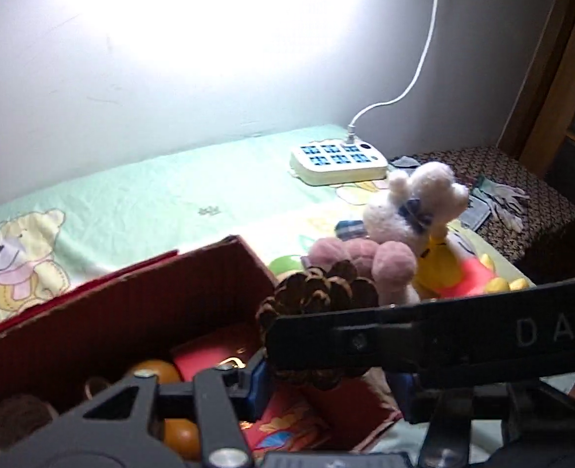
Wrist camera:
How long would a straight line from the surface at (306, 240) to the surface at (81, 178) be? 41.2 cm
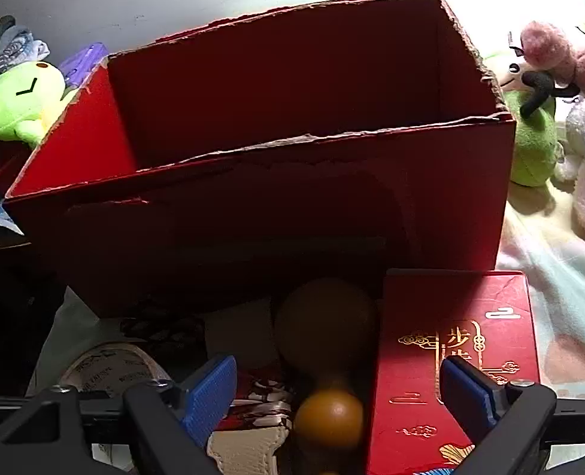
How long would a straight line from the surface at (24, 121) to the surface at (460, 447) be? 56.2 cm
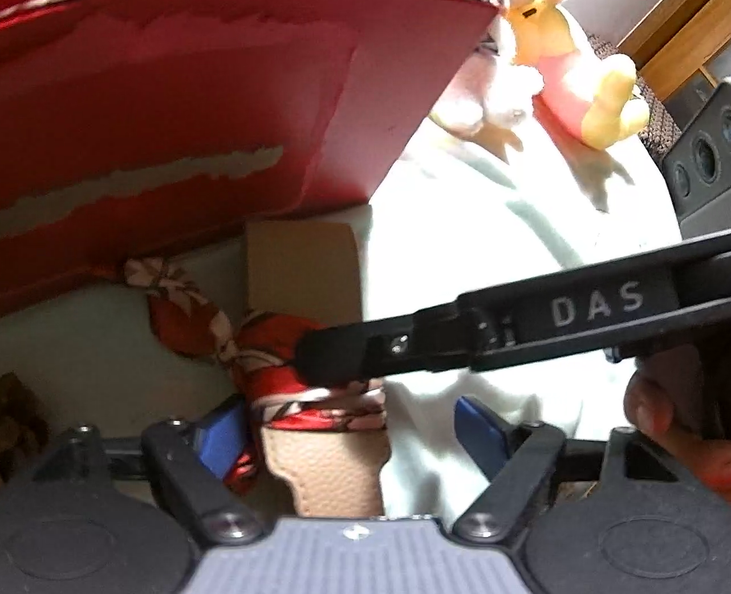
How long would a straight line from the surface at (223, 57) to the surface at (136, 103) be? 2.5 cm
